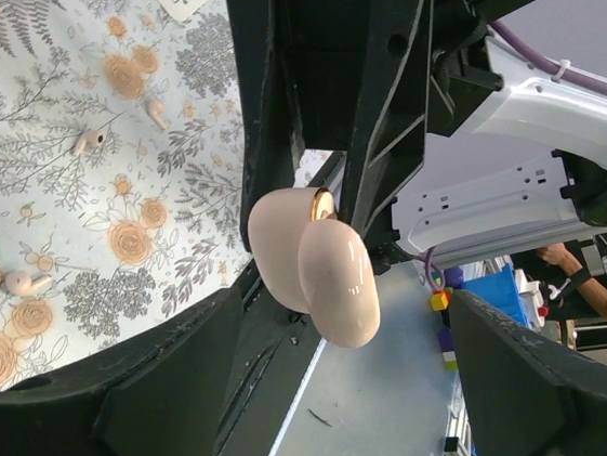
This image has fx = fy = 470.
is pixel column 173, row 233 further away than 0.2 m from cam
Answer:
Yes.
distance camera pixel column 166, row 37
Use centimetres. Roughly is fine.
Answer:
That's 55 cm.
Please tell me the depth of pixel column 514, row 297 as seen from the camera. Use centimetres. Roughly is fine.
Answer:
88 cm.
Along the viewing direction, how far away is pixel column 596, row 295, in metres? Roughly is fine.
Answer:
Somewhere near 1.45 m.
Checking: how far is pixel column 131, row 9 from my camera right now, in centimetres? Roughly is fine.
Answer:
Roughly 52 cm.
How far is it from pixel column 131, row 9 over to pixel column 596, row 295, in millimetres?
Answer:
1552 mm or so.
